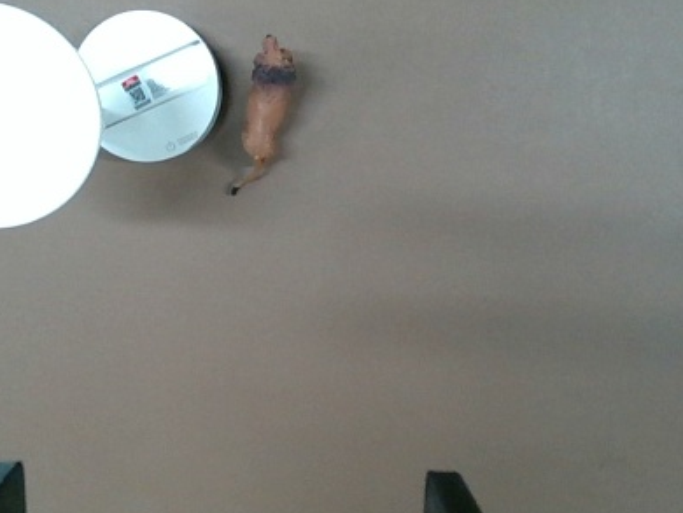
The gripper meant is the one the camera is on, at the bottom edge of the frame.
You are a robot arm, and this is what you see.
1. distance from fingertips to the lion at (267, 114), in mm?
About 392mm.
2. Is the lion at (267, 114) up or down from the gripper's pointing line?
Up.
